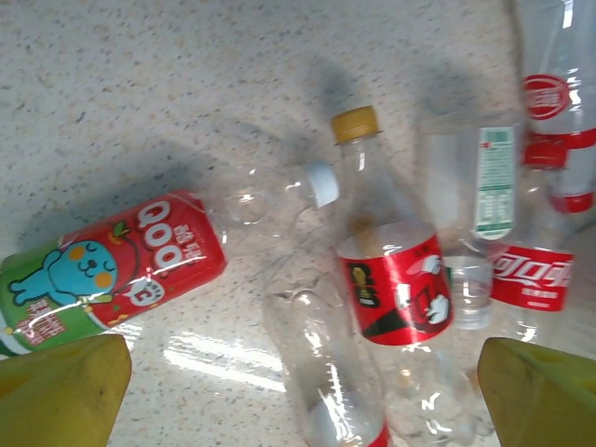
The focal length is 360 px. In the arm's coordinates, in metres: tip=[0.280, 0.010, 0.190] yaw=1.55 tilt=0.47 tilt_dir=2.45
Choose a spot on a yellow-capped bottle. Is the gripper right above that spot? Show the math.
Yellow-capped bottle: pixel (391, 280)
Spot straight below the gripper: (231, 243)
Gap right in the image ~ 0.091 m
Gap up in the image ~ -0.016 m
Image right, in the arm's axes = (cos(yaw), sin(yaw)) = (cos(1.55), sin(1.55)) = (0.021, 1.000)
Image up, in the arm's axes = (-sin(yaw), cos(yaw)) = (-1.000, 0.021)
Move = gap right * image right + gap up * image up = 0.091 * (0.021, 1.000) + (-0.016) * (-1.000, 0.021) = (0.018, 0.091) m
Goal = tip + move = (0.280, 0.010) + (0.018, 0.091) = (0.298, 0.101) m
Distance to move = sqrt(0.018**2 + 0.091**2) = 0.093 m
Lined up (within 0.02 m)? 0.093 >= 0.02, so no
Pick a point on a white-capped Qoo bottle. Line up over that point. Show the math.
White-capped Qoo bottle: pixel (113, 270)
Spot straight below the gripper: (231, 243)
Gap right in the image ~ -0.067 m
Gap up in the image ~ -0.001 m
Image right, in the arm's axes = (cos(yaw), sin(yaw)) = (cos(1.55), sin(1.55)) = (0.021, 1.000)
Image up, in the arm's axes = (-sin(yaw), cos(yaw)) = (-1.000, 0.021)
Move = gap right * image right + gap up * image up = -0.067 * (0.021, 1.000) + (-0.001) * (-1.000, 0.021) = (0.000, -0.067) m
Goal = tip + move = (0.280, 0.010) + (0.000, -0.067) = (0.280, -0.057) m
Distance to move = sqrt(0.000**2 + (-0.067)**2) = 0.067 m
Lined up already (within 0.02 m)? 0.067 >= 0.02, so no
